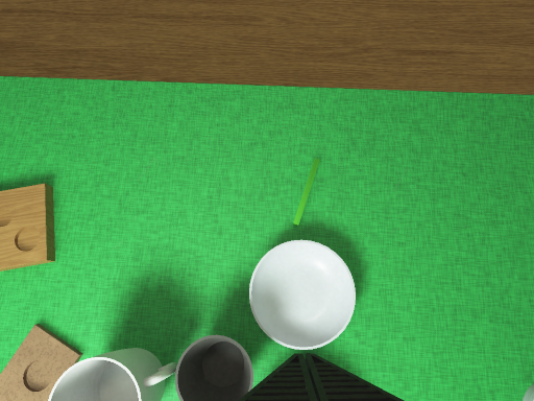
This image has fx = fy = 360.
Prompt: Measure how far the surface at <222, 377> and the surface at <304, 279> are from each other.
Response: about 0.16 m

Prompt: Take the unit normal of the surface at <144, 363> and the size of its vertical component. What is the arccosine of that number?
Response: about 87°

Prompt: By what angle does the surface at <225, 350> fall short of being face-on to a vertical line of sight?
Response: about 0°

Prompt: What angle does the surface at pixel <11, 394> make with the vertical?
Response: about 90°

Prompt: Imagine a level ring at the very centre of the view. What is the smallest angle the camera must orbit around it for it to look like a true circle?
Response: about 14°

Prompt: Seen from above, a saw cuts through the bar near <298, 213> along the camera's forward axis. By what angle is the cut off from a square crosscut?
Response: about 71°

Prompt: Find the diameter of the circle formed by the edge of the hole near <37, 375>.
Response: about 0.04 m

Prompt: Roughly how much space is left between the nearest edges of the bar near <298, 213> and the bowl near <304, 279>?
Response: about 0.03 m

